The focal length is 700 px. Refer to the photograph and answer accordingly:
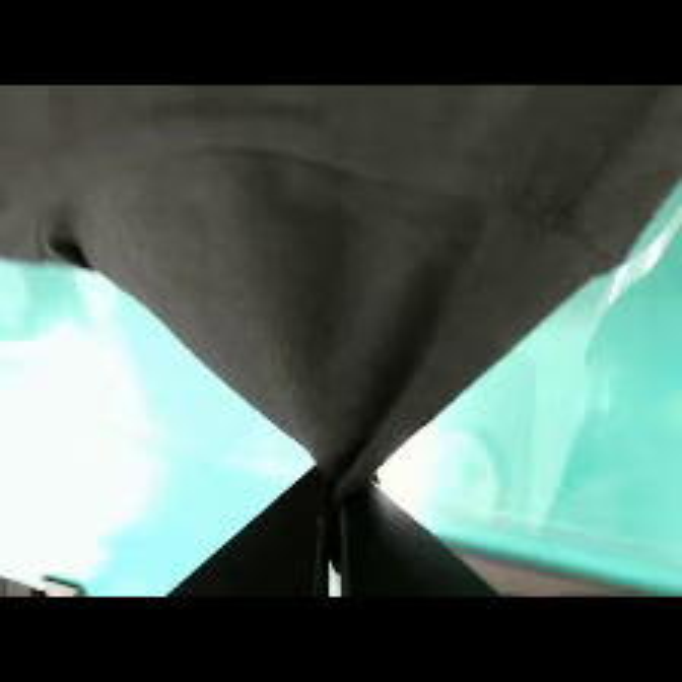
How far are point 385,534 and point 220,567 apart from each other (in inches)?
1.19

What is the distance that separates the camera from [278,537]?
122 millimetres

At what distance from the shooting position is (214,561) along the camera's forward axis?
0.11 meters

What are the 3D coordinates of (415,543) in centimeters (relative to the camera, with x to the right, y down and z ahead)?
(2.0, 2.8, 11.9)

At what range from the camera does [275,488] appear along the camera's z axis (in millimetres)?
364

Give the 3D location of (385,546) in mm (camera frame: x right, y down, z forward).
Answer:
(15, 28, 118)

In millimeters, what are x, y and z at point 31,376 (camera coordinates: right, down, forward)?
(-146, -2, 387)

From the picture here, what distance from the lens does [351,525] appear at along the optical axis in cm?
12.9

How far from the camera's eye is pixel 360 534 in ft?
0.41

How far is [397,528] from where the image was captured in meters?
0.13

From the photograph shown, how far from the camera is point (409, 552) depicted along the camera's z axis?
0.12 meters

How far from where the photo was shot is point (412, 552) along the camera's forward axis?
115 millimetres

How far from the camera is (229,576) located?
108 millimetres
